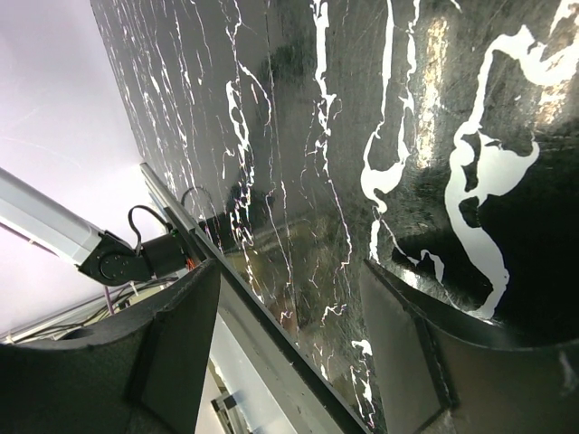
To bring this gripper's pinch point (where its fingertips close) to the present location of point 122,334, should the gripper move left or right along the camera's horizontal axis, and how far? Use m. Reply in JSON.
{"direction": "left", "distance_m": 0.034}

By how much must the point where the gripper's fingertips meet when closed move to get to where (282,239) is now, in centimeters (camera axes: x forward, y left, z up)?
(9.0, 0.5, 0.7)

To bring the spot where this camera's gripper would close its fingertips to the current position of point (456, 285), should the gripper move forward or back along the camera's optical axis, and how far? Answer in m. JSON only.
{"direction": "back", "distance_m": 0.027}

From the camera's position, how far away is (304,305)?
0.816 ft

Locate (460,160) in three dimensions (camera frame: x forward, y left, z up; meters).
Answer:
(0.104, -0.049, 0.018)

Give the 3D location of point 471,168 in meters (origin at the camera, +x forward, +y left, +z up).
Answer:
(0.101, -0.051, 0.015)

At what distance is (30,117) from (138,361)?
756 mm

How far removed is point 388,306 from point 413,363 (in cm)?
2.3

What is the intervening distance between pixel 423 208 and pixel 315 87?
0.228ft

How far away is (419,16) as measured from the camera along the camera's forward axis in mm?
98

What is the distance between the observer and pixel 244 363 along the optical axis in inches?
20.40

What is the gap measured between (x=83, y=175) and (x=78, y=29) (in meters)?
0.28

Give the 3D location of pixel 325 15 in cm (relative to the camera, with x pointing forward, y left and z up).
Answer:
(13.0, -1.2, 7.6)

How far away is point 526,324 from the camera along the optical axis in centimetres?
10.3

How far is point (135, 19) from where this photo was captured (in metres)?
0.37

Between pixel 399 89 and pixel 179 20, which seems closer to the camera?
pixel 399 89

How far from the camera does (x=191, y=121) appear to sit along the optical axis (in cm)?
32.5

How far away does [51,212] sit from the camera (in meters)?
0.47

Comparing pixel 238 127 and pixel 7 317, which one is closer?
pixel 238 127

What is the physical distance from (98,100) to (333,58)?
694mm

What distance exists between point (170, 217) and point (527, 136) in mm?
577

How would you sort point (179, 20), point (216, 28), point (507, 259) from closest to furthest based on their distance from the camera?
point (507, 259) < point (216, 28) < point (179, 20)

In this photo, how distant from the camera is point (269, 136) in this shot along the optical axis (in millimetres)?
203

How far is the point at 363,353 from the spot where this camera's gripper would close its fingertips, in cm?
8.5

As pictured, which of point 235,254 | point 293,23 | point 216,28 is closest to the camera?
point 293,23

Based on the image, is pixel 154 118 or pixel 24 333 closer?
pixel 154 118

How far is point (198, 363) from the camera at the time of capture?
0.12 meters
